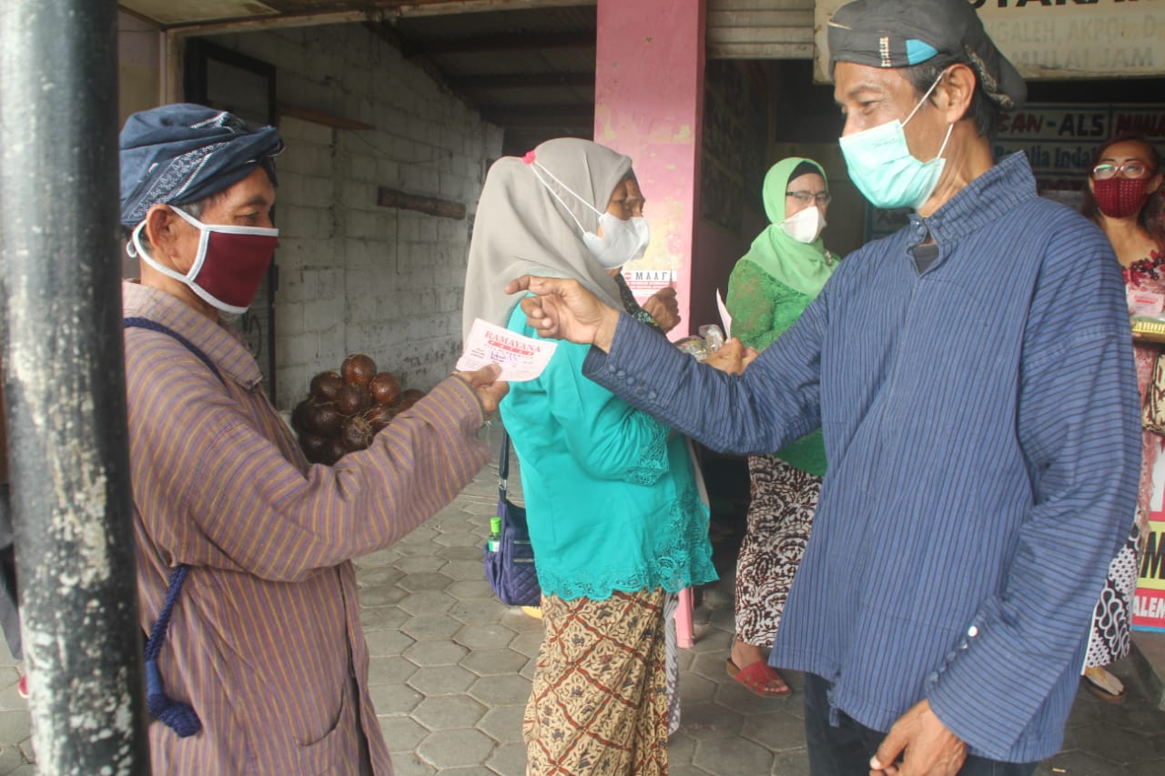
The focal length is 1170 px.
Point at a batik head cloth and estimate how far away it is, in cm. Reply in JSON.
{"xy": [187, 156], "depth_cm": 151.9}
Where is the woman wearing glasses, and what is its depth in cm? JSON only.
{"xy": [795, 465], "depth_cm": 303.4}
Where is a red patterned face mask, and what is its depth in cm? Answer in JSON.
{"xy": [220, 262], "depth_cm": 157.4}
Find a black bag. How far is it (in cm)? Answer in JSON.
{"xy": [511, 548], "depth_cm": 239.1}
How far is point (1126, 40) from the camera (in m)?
3.304
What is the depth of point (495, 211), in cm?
219.0
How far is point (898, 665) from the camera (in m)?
1.480
